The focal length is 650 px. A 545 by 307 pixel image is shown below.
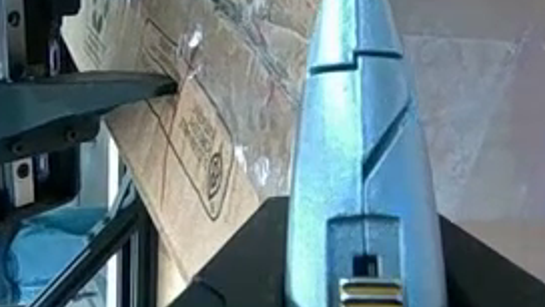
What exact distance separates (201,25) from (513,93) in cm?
8.9

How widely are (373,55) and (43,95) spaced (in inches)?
6.91

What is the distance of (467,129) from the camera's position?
150 mm

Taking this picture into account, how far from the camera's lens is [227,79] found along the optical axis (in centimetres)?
17.5

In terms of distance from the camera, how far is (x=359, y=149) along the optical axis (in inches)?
3.05

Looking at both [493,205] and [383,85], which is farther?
[493,205]

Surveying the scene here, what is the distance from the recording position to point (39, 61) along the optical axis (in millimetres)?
268

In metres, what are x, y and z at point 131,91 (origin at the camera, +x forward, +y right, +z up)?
(0.220, -0.047, 0.021)

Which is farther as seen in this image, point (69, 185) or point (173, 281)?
point (173, 281)

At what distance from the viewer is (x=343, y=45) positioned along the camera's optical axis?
0.085 meters

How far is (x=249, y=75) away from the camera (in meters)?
0.162

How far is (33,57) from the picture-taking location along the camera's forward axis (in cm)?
26.5

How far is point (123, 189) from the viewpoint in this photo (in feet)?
2.035

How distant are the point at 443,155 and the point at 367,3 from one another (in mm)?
72

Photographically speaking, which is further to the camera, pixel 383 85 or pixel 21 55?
pixel 21 55

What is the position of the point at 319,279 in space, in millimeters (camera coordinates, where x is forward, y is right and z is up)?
(71, 5, -14)

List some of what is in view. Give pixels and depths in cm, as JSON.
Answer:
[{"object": "knife", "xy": [349, 161], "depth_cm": 7.7}]

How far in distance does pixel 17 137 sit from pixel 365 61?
193mm
